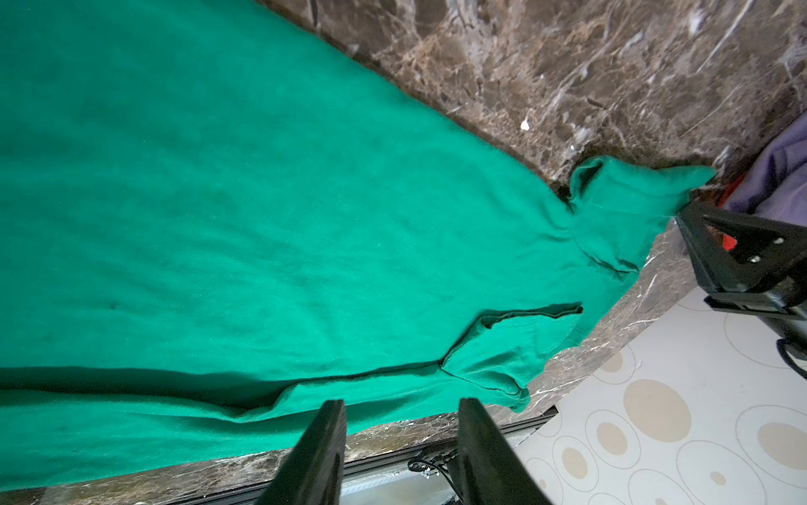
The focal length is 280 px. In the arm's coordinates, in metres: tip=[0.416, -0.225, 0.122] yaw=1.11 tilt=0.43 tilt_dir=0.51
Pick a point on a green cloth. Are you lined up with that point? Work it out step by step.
Green cloth: pixel (270, 246)
Spot straight below the gripper: (340, 232)
Offset right in the image ≈ -0.039 m
Offset up in the image ≈ 0.001 m
Image right, in the arm's axes = (cos(yaw), sin(yaw)) = (cos(1.11), sin(1.11)) = (0.445, 0.896)
Image up, in the arm's axes = (-sin(yaw), cos(yaw)) = (-0.896, 0.445)
Move = offset right × image right + offset up × image up = -0.039 × (0.445, 0.896) + 0.001 × (-0.896, 0.445) = (-0.018, -0.034) m
Goal = tip + move = (0.416, -0.225) + (-0.018, -0.034) = (0.398, -0.259) m
Length of the move = √((-0.018)² + (-0.034)²) = 0.038 m
Lined up (within 0.02 m)? 0.038 ≥ 0.02, so no
